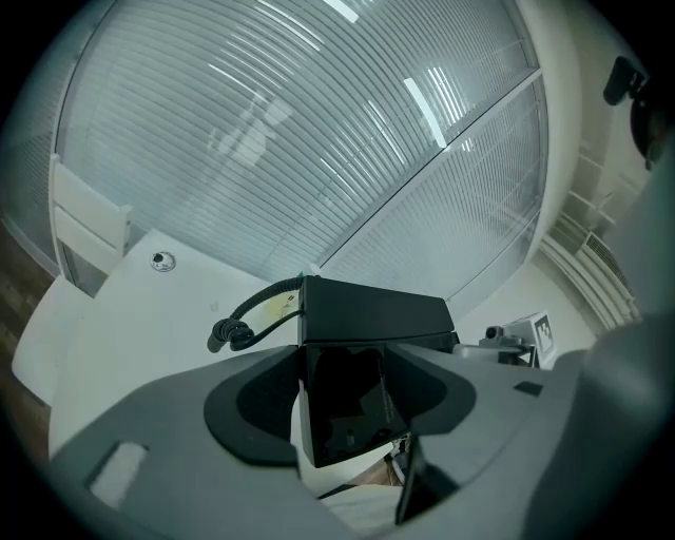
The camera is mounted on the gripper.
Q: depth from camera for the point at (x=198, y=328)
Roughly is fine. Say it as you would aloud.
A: Ten inches.
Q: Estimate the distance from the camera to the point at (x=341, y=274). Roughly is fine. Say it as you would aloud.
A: Twenty-five inches.
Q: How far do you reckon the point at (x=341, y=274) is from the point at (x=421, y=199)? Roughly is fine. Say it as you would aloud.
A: Sixteen inches.
